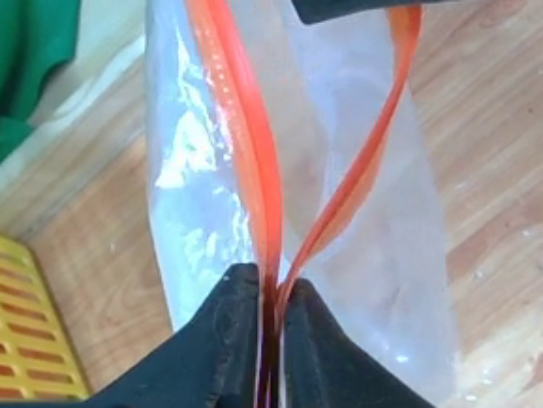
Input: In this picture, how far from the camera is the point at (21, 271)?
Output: 46.2 cm
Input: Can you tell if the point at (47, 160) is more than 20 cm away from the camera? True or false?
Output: True
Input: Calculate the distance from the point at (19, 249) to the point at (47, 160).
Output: 6.8 cm
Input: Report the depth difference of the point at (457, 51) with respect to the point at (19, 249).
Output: -9.2 cm
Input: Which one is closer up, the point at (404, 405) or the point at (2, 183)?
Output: The point at (404, 405)
